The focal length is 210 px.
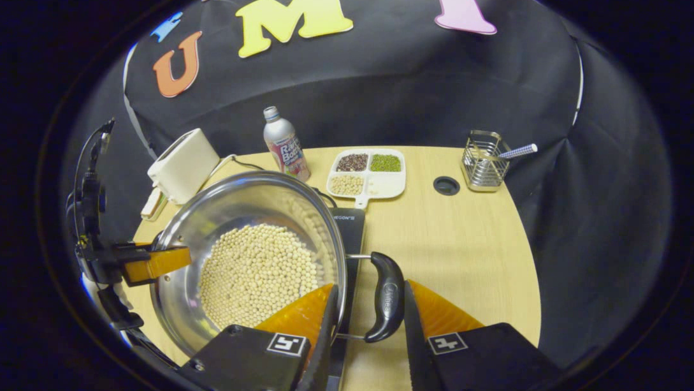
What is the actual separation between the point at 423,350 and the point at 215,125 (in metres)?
0.92

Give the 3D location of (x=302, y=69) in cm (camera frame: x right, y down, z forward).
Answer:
(-13.9, -41.7, 47.9)

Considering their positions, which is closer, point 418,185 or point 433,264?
point 433,264

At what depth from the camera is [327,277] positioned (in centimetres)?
18.6

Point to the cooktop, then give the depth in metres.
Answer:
[348, 222], 0.294 metres

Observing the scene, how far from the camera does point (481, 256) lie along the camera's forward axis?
253 millimetres

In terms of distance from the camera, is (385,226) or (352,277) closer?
(352,277)

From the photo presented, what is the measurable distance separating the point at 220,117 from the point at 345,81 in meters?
0.50

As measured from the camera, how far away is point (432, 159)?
0.43 meters

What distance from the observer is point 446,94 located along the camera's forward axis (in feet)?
1.49

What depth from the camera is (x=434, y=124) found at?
53.7 cm

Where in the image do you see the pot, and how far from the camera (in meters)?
[243,207], 0.267 meters

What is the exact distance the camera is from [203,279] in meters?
0.22

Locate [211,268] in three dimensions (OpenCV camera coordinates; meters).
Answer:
(-0.199, 0.113, 0.229)

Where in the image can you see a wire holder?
(485,159)

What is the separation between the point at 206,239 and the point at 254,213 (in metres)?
0.10

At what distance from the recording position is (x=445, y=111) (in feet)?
1.62

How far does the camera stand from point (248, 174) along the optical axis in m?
0.24

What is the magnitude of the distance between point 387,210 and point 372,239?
0.07 meters

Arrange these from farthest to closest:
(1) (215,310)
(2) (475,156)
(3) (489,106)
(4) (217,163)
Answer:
1. (4) (217,163)
2. (3) (489,106)
3. (2) (475,156)
4. (1) (215,310)
